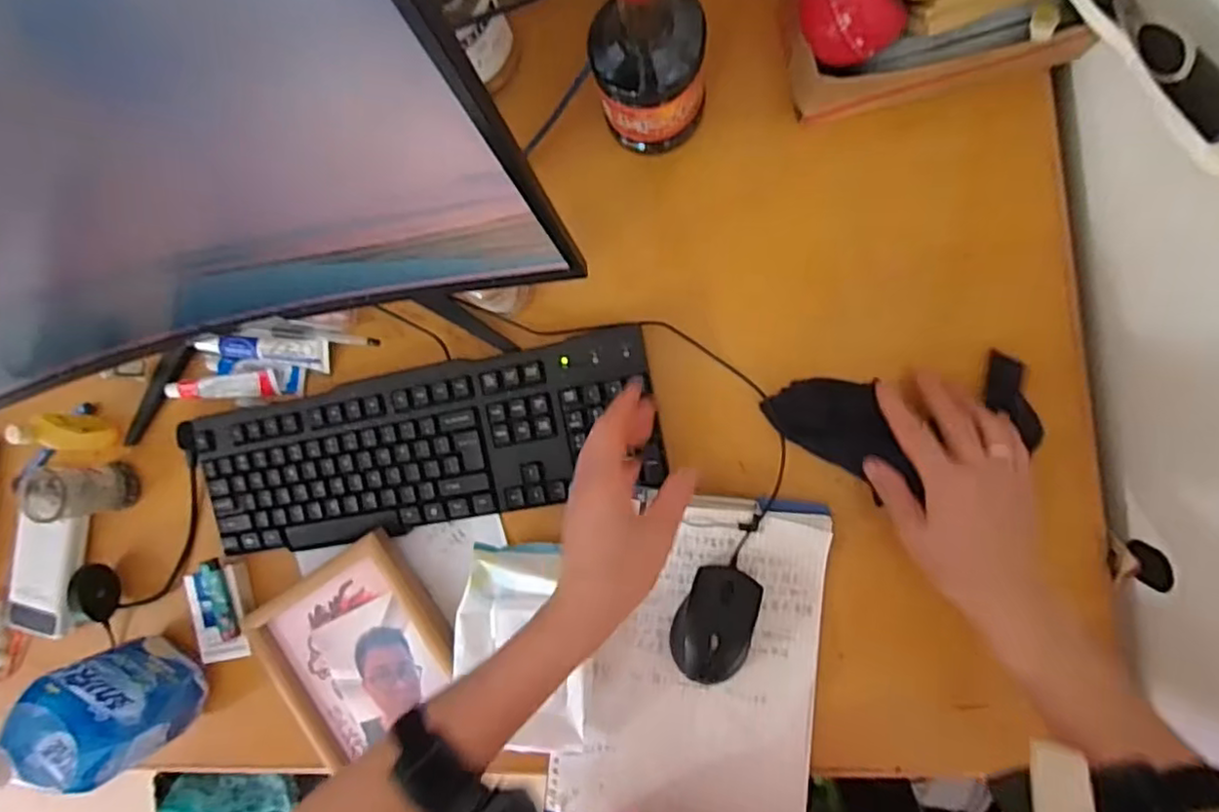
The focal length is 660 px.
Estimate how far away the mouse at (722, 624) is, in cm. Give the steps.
Edge pixels: (729, 563), (698, 683)
Actual span: about 10.4 cm
Span in the image = sqrt((729 - 698)^2 + (683 - 563)^2) = 124 px
Depth = focal length * actual span / span in the image = 660 * 10.4 / 124 = 55.4 cm
